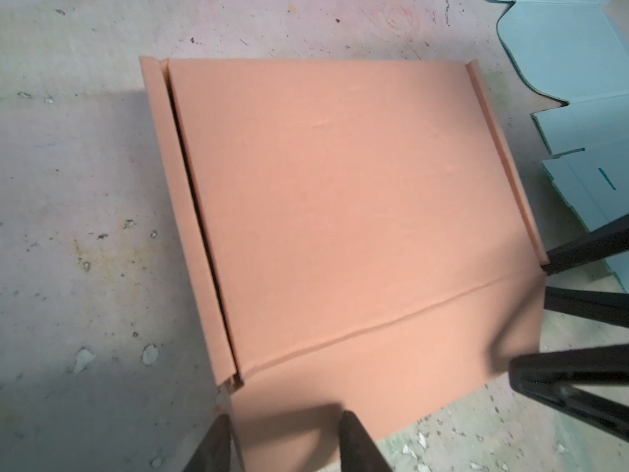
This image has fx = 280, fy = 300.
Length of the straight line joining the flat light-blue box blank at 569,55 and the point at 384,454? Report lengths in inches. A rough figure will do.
About 15 inches.
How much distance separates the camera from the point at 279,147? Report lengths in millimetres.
Roughly 106 millimetres from the viewpoint.
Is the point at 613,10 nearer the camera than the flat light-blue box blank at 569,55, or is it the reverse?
I'd say the flat light-blue box blank at 569,55.
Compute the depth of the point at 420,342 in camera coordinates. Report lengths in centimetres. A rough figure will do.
Its depth is about 11 centimetres.
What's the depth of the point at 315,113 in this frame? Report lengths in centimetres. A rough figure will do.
Around 12 centimetres.
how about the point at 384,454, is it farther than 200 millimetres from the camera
no
